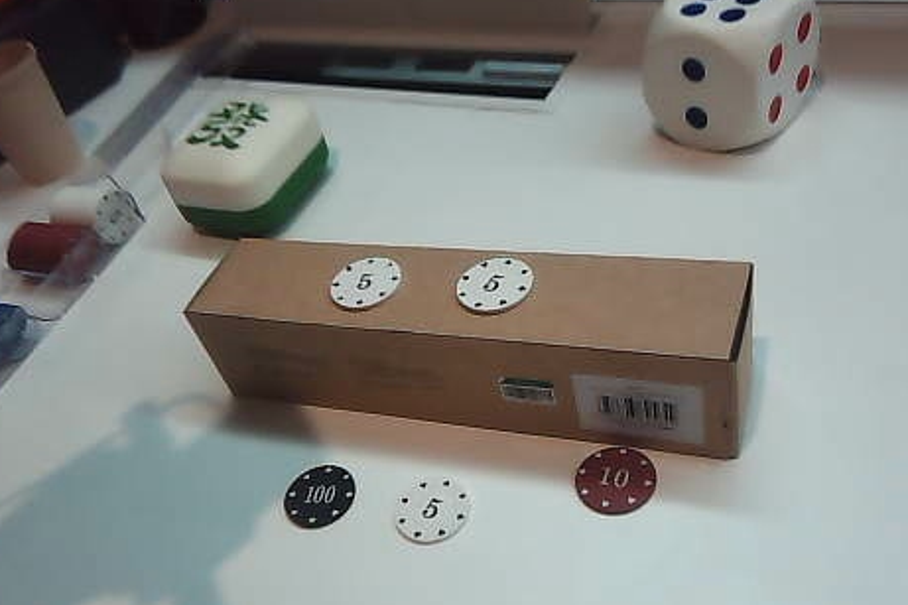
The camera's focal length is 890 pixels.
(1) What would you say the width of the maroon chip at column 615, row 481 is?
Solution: 3.8 cm
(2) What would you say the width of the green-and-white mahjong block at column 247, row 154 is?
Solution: 11.8 cm
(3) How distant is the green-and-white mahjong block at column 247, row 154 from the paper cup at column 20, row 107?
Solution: 24.2 cm
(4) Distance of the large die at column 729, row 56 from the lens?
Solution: 52.1 cm
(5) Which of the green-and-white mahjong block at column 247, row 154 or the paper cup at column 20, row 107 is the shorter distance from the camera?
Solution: the green-and-white mahjong block
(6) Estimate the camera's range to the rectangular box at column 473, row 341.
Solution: 42.4 cm
